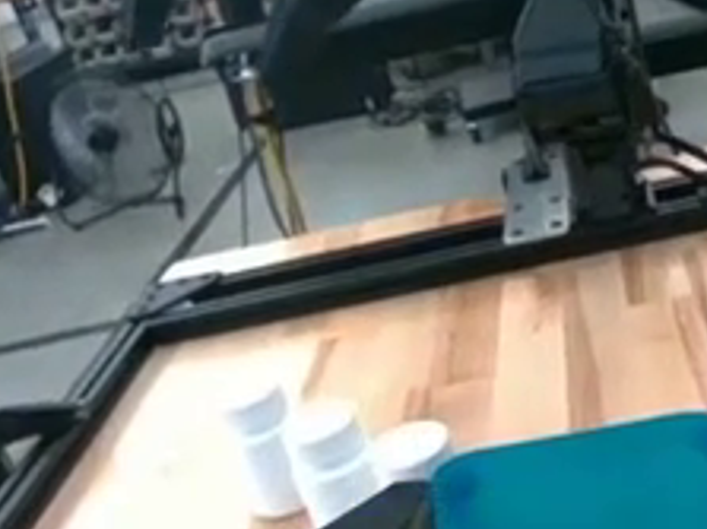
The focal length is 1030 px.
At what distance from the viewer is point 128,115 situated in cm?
398.0

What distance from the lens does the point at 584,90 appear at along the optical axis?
2.211ft

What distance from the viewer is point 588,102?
67.8 centimetres

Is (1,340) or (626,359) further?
(1,340)

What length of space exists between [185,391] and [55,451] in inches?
3.54

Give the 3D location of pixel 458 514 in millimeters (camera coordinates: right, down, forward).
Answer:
(45, 108, 440)

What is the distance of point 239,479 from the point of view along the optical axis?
60.6 cm

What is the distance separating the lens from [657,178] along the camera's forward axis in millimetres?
744

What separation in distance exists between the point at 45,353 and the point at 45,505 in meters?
2.323

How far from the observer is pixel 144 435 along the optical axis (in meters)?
0.686

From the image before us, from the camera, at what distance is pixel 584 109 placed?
26.92 inches

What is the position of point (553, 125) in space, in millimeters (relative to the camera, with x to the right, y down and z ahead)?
(136, -95, 698)

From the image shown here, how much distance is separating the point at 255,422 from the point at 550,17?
1.038ft

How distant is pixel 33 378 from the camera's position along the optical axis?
277.1 centimetres

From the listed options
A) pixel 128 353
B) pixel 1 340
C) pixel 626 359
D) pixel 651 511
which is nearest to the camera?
pixel 651 511

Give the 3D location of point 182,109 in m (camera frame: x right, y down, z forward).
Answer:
(-0.600, -0.567, 4.148)

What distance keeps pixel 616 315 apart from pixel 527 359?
2.57 inches

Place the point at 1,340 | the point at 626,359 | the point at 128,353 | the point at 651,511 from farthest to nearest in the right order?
1. the point at 1,340
2. the point at 128,353
3. the point at 626,359
4. the point at 651,511

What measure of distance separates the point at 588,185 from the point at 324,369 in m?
0.225

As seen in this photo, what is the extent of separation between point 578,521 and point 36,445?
38.6cm

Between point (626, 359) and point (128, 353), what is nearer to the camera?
point (626, 359)

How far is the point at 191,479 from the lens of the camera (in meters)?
0.621
